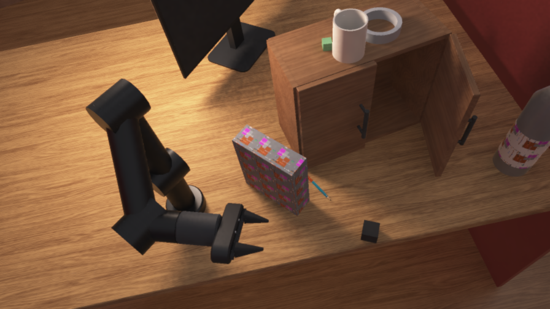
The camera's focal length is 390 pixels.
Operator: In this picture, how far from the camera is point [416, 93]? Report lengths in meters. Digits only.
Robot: 1.068
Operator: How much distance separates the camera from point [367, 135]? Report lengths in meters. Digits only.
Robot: 1.098
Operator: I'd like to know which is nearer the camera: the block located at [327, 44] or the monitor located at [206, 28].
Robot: block
